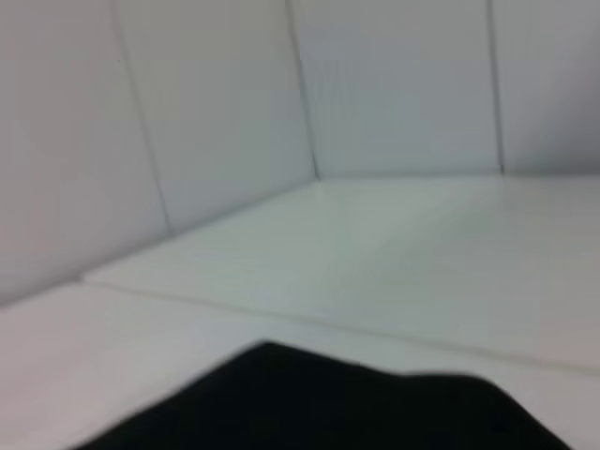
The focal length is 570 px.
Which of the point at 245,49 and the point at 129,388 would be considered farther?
the point at 245,49

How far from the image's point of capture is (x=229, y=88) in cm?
89.2

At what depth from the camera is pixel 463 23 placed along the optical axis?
0.812m

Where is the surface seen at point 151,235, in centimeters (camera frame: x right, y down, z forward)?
(-22.1, 1.4, 81.5)

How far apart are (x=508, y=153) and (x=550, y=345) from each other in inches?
19.37

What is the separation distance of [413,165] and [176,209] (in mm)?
386

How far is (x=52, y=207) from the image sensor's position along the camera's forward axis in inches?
27.93

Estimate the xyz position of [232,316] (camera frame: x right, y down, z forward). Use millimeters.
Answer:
(-71, 86, 544)

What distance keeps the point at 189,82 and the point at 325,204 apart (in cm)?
27.4

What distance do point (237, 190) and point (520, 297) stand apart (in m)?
0.537

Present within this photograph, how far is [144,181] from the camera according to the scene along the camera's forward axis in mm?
799

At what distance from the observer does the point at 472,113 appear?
0.850m

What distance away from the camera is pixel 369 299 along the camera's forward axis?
0.528 m

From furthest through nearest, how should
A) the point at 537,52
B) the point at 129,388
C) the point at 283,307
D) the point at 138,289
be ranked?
the point at 537,52 > the point at 138,289 > the point at 283,307 > the point at 129,388

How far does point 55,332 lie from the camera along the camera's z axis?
58.0cm

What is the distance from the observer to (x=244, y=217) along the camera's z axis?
0.906 meters

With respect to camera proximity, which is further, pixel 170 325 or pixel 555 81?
pixel 555 81

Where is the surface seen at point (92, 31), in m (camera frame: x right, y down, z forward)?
(-0.270, -0.247, 0.725)

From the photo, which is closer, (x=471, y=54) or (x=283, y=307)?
(x=283, y=307)

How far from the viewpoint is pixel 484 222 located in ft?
2.260

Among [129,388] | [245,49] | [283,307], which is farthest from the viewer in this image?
[245,49]

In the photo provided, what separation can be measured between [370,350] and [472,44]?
1.810 ft

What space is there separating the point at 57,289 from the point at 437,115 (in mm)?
593
